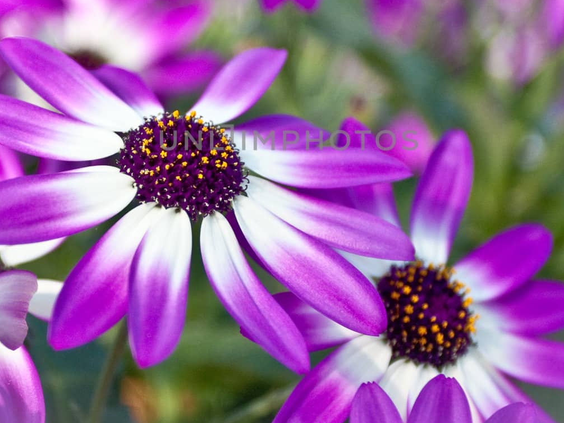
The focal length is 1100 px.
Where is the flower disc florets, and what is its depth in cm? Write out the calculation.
Pixel: (183, 164)
Opposite edges: (124, 141), (244, 188)
Size in the image = √((244 − 124)² + (188 − 141)²) = 129 px
Actual size ≈ 1.4 cm
Distance = focal length × actual size / size in the image = 1100 × 1.4 / 129 = 11.9 cm
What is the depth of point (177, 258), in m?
0.11
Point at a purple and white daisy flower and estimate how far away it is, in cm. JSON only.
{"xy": [173, 200], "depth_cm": 11.6}
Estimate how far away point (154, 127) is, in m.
0.12
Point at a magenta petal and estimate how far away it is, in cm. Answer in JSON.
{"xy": [42, 206], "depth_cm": 10.7}
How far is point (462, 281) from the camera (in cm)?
13.1
